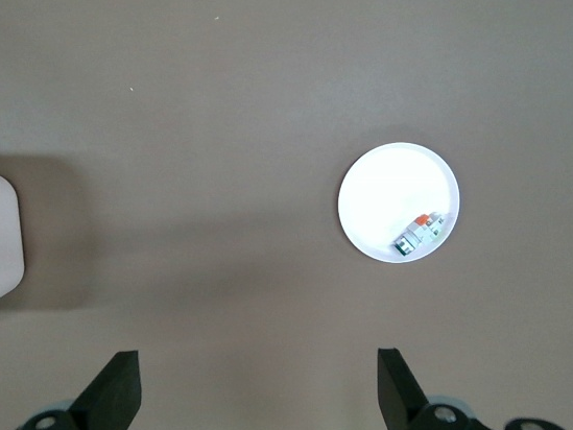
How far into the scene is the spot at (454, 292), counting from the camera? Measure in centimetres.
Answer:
65.3 centimetres.
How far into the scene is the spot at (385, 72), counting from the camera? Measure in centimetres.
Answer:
60.2 centimetres.
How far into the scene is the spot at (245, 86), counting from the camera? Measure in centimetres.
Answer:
61.0 centimetres.
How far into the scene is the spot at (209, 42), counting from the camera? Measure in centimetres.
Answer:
60.1 centimetres.
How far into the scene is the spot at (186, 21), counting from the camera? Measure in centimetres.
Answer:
59.7 centimetres.
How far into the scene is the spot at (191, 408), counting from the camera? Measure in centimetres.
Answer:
69.5 centimetres.
